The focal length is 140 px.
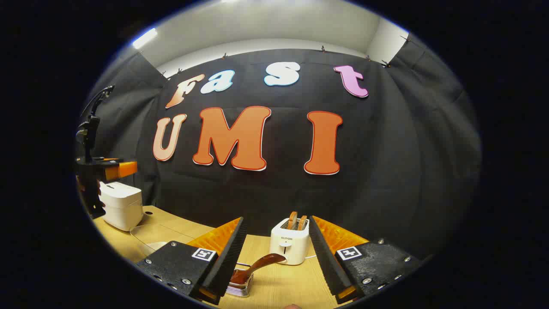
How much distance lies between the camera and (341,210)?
1.851ft

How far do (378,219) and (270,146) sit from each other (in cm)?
71.8

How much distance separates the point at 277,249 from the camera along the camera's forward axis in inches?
13.82

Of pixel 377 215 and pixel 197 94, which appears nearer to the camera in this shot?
pixel 377 215

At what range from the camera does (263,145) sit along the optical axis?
0.602m

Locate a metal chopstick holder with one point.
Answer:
(239, 288)

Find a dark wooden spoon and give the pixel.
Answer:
(259, 264)

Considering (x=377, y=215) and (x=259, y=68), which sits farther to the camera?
(x=259, y=68)

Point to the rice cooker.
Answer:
[122,206]

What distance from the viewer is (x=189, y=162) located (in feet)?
1.988

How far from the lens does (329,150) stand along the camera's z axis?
1.913ft

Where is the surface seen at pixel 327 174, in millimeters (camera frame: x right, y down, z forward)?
(230, 81, 576)

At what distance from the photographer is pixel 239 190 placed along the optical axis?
59.7cm

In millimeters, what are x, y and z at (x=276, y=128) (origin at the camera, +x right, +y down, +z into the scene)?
(2, -149, 604)

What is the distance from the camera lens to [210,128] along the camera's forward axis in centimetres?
61.5

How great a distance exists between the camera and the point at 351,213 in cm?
54.9

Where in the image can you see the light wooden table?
[282,287]

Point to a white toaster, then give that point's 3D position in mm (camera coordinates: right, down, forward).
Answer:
[291,242], at (47, 292, 343)

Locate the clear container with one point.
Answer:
[150, 237]

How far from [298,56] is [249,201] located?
1037 millimetres

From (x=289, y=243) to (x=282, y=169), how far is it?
0.348 metres

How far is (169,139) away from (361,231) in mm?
1222
